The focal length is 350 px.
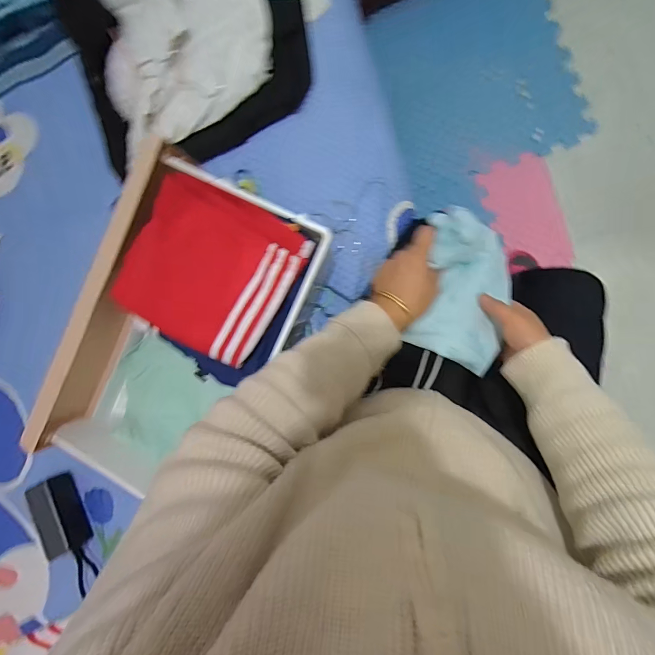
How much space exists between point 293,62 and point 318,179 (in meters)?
0.19

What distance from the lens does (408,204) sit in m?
0.58

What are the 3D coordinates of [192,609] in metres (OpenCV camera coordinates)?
(-0.063, 0.130, 0.161)

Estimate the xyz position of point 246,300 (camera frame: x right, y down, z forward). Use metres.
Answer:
(-0.101, -0.033, 0.437)

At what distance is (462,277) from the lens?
45.2 cm

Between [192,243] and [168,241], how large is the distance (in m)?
0.03

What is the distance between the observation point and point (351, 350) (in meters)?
0.36

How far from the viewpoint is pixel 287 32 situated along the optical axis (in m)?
0.56

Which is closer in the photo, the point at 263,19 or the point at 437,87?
the point at 263,19

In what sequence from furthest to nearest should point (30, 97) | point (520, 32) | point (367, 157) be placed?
point (520, 32) → point (30, 97) → point (367, 157)

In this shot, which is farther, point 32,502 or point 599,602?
point 32,502

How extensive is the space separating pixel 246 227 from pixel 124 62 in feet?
1.24

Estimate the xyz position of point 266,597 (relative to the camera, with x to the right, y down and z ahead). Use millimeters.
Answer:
(-29, 129, 166)

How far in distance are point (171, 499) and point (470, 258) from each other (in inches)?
16.43

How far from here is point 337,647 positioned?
0.16 meters

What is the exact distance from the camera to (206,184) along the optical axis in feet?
1.52

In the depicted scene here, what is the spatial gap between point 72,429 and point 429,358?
21.06 inches

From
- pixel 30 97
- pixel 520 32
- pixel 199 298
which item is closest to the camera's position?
pixel 199 298

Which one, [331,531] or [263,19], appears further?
[263,19]

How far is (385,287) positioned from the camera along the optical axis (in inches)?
15.42

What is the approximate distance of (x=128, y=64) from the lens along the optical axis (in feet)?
1.83

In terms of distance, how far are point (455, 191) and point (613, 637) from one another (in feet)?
3.14

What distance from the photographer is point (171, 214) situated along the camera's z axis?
0.46 metres
